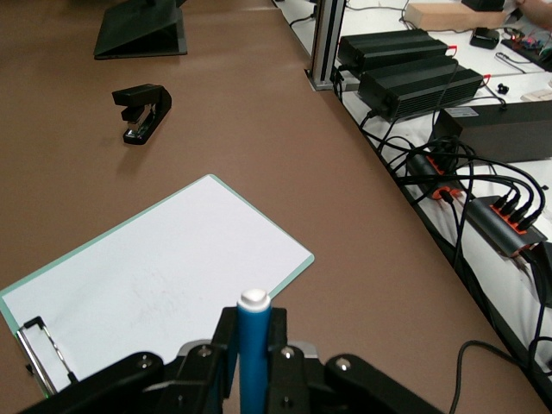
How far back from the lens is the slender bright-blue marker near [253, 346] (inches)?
5.7 inches from the camera.
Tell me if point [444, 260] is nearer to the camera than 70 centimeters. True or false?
True
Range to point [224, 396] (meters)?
About 0.126 meters.
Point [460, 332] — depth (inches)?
That's 14.9 inches.
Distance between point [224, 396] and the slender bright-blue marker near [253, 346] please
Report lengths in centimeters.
Roughly 2.4 centimeters in a straight line.
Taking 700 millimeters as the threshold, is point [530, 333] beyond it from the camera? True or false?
False
